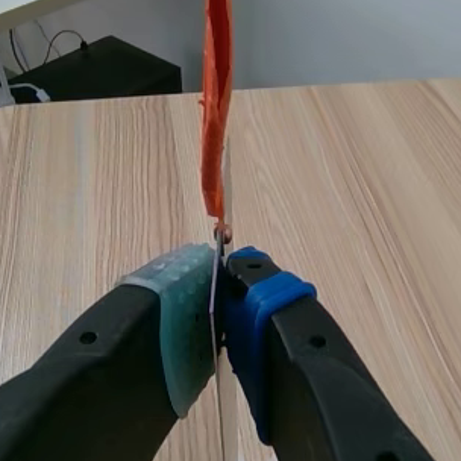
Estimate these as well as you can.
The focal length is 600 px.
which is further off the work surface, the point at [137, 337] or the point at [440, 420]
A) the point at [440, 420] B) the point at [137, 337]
B
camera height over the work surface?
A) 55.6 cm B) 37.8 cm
B
